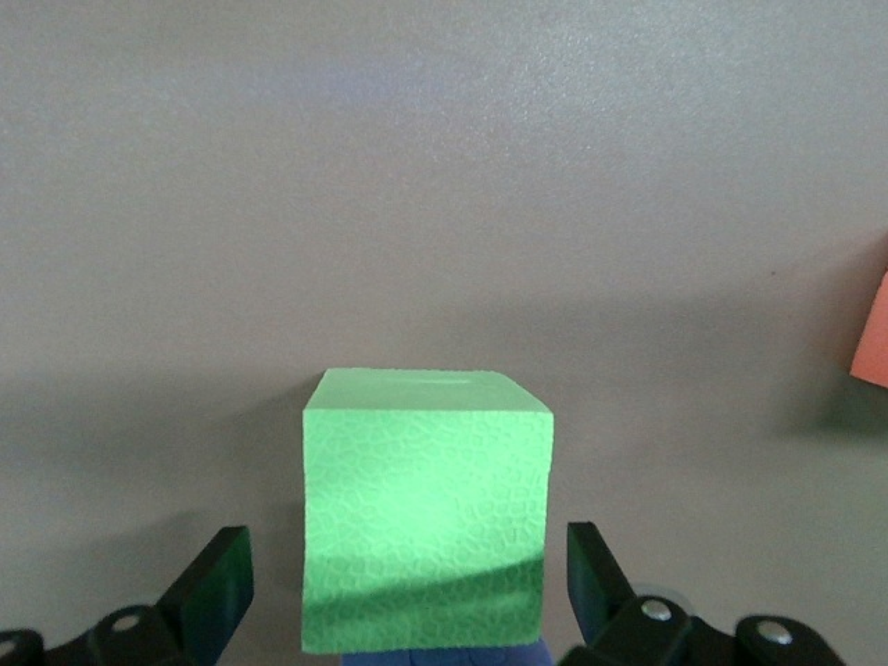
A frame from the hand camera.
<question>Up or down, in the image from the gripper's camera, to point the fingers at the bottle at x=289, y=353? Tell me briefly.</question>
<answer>I don't see the bottle anywhere in the frame.</answer>
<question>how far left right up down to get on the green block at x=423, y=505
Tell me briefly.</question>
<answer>5 mm right and 22 mm up in the tool frame.</answer>
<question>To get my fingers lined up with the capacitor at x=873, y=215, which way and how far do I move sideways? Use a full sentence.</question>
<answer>I'd need a view that shows the capacitor, and this one doesn't.</answer>
